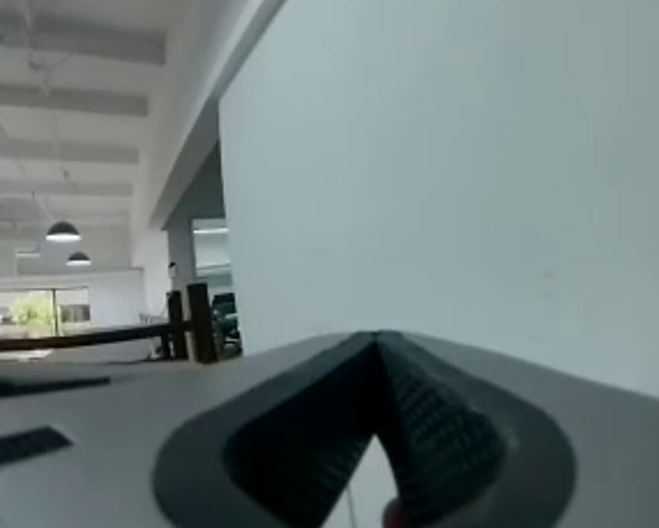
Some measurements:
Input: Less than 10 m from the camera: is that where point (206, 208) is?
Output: Yes
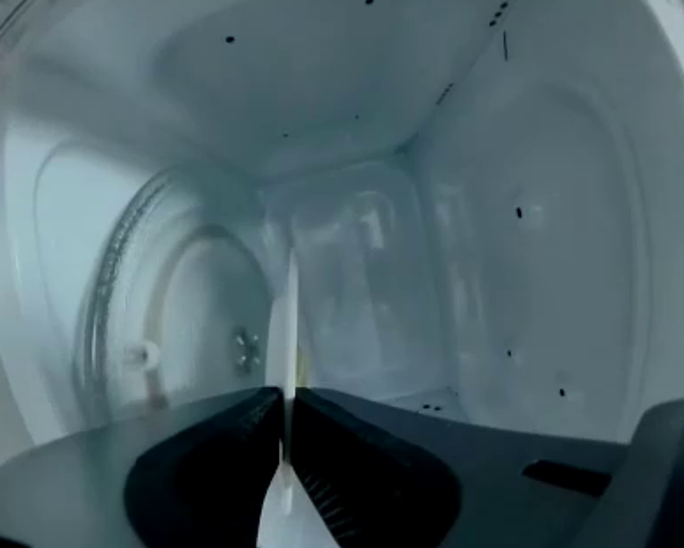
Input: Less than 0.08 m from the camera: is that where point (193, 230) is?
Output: No
